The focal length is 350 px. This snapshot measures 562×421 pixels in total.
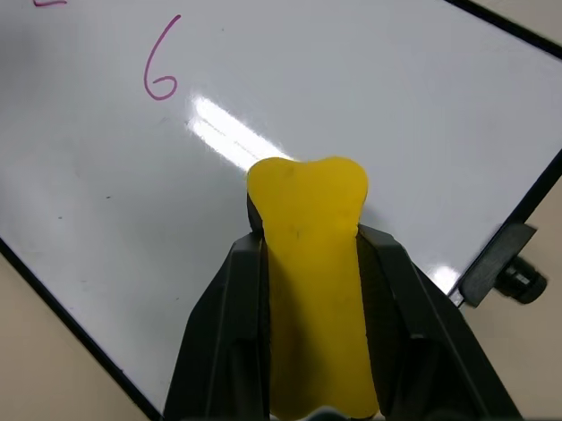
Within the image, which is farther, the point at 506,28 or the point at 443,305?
the point at 506,28

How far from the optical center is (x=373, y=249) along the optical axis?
8.2cm

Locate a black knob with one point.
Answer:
(521,276)

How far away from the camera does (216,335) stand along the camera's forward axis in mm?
63

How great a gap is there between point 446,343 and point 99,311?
0.422ft

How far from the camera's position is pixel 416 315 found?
6.6 centimetres

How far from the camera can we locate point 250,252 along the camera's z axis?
3.31 inches

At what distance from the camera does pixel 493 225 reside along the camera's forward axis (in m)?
0.116

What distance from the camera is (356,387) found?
0.083 m

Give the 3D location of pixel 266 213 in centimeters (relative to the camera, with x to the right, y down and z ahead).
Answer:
(-0.4, 0.1, 9.6)

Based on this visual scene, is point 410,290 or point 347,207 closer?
point 410,290

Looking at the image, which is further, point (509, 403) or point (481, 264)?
point (481, 264)

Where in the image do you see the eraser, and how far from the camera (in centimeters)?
(310, 290), 8.9 centimeters

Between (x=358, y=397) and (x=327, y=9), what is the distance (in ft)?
0.461

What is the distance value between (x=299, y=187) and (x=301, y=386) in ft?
0.167

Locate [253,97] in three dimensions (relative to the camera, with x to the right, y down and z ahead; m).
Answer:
(-0.011, -0.046, 0.143)

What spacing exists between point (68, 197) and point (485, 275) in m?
0.164

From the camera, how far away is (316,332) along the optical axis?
0.284ft

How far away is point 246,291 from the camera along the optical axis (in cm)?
7.1
